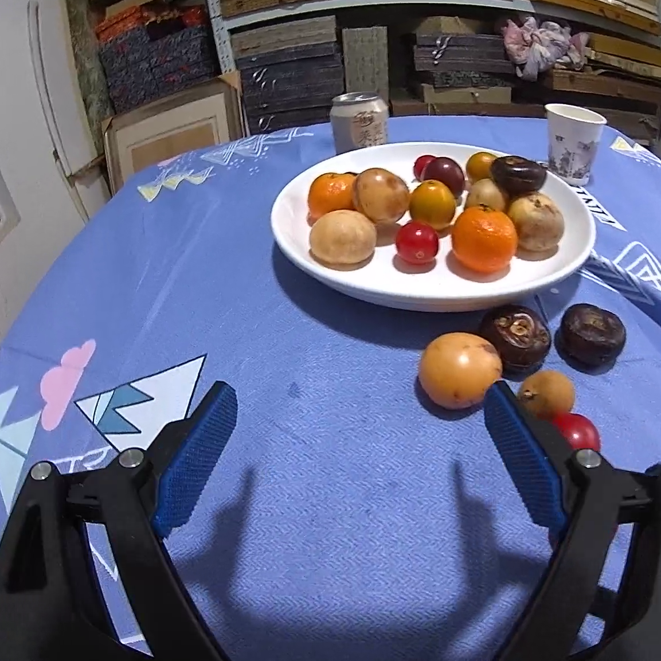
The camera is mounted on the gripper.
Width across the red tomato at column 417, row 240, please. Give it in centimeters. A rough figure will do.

3 cm

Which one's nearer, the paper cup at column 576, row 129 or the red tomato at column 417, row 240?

The red tomato

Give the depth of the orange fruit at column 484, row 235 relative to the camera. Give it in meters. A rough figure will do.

0.21 m

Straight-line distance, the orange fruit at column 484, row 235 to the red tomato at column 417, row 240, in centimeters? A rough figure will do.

4 cm

